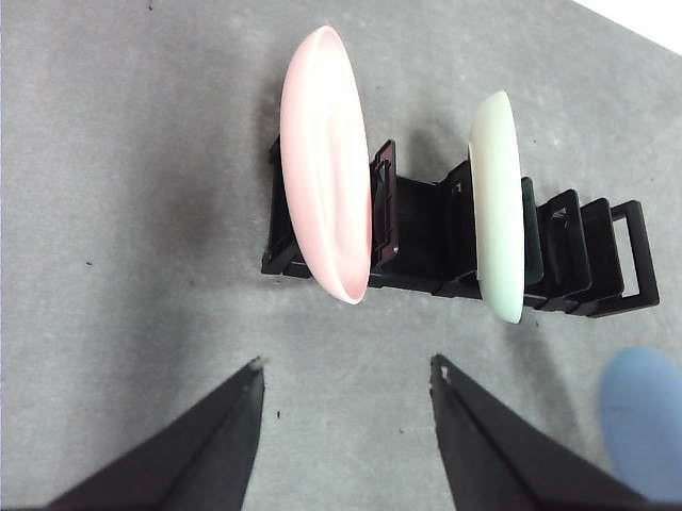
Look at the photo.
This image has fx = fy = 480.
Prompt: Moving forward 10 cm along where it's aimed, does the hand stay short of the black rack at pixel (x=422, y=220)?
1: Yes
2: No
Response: 1

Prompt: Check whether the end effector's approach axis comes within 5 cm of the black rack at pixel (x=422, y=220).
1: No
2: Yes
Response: 1

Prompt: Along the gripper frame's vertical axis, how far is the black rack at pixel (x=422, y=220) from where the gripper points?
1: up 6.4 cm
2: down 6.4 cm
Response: 2

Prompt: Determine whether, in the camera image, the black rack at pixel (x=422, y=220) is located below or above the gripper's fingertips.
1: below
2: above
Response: 2

